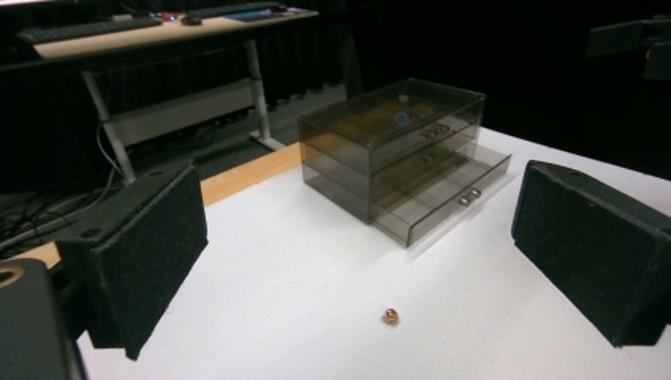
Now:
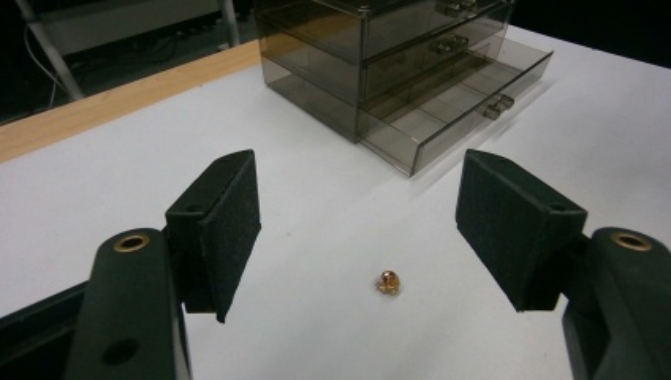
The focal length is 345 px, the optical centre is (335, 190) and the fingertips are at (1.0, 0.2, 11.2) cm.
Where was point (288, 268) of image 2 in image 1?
[324, 309]
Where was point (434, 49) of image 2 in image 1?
[422, 159]
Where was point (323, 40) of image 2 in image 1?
[345, 158]
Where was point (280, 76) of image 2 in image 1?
[315, 175]
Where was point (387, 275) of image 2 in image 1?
[389, 311]
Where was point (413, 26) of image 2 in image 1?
[405, 147]
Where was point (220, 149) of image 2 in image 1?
[274, 231]
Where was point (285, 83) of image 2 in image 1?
[318, 180]
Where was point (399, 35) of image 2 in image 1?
[395, 154]
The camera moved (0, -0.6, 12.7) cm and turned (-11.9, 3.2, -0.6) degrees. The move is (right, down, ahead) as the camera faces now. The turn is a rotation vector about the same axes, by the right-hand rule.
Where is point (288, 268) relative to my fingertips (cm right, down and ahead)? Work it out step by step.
Same point in image 1: (324, 309)
Lens distortion: small
Corrected for the turn = (324, 309) rotated by (11.9, -3.2, 0.6) degrees = (305, 233)
Disparity in y = 233 − 268 = -35 px
Pixels from centre = 233 − 190 = 43 px
Depth = (focal length × move down − pixels from centre × move ahead) ÷ disparity = (345 × (-0.6) − 43 × 12.7) ÷ (-35) = (-207 − 546.1) ÷ (-35) = -753.1 ÷ (-35) = 21.5 cm
Right of the camera = (x − centre x) × depth ÷ focal length = (288 − 335) × 21.5 ÷ 345 = -2.9 cm
Down from the camera = (y − centre y) × depth ÷ focal length = (268 − 190) × 21.5 ÷ 345 = 4.9 cm
From the fingertips = (right, down, depth) − fingertips = (-2.9, 4.9, 21.5) − (1.0, 0.2, 11.2) = (-3.9, 4.7, 10.3) cm
Would the fingertips close on that exact spot? no
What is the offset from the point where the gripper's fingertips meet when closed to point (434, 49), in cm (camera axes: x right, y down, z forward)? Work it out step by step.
Same point in image 1: (422, 159)
Lens distortion: small
Corrected for the turn = (422, 159) rotated by (11.9, -3.2, 0.6) degrees = (406, 86)
Disparity in y = 86 − 49 = 37 px
Pixels from centre = 86 − 190 = -104 px
Depth = (focal length × move down − pixels from centre × move ahead) ÷ disparity = (345 × (-0.6) − (-104) × 12.7) ÷ 37 = (-207 − (-1320.8)) ÷ 37 = 1113.8 ÷ 37 = 30.1 cm
Right of the camera = (x − centre x) × depth ÷ focal length = (434 − 335) × 30.1 ÷ 345 = 8.6 cm
Down from the camera = (y − centre y) × depth ÷ focal length = (49 − 190) × 30.1 ÷ 345 = -12.3 cm
From the fingertips = (right, down, depth) − fingertips = (8.6, -12.3, 30.1) − (1.0, 0.2, 11.2) = (7.6, -12.5, 18.9) cm
Would the fingertips close on that exact spot? no
